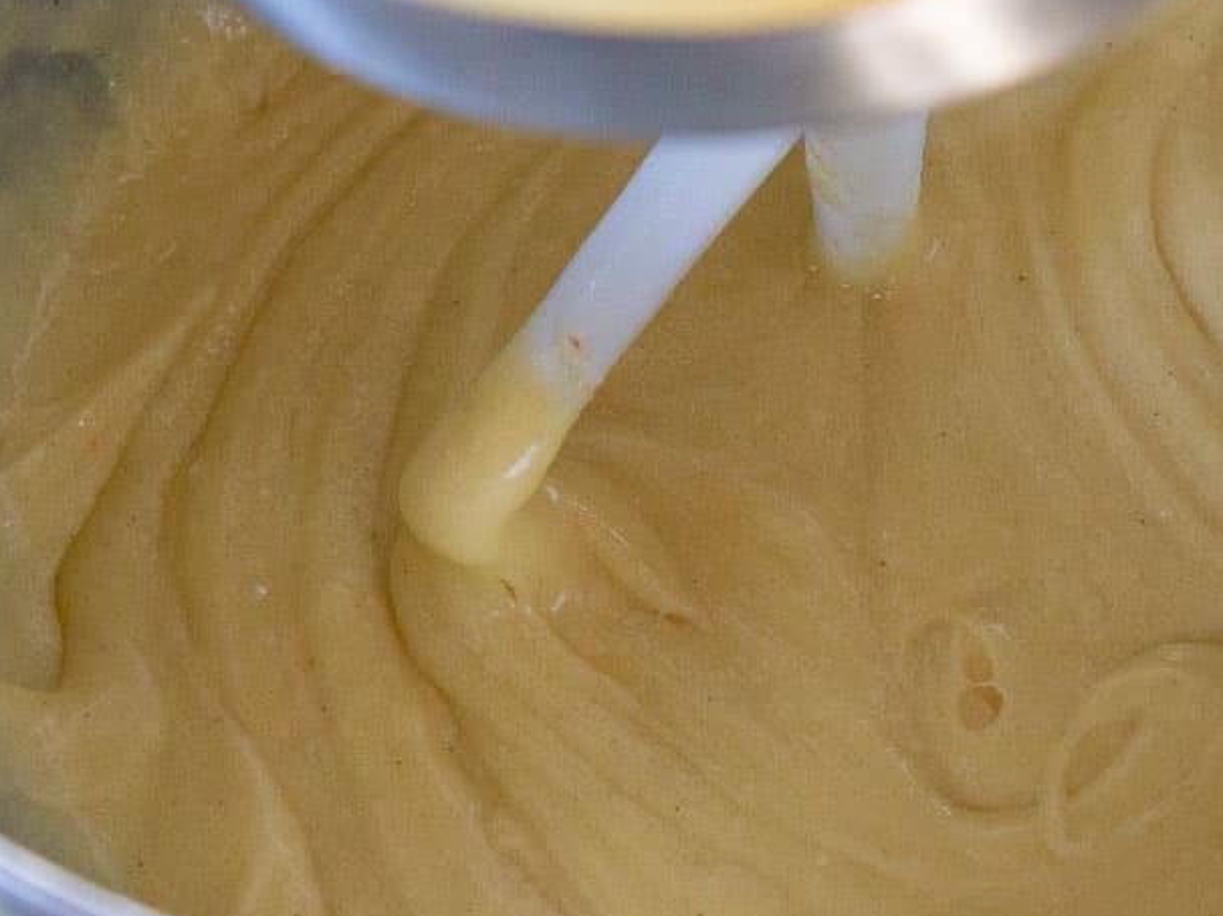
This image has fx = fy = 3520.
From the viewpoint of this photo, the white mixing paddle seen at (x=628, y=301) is 31.8 cm away.
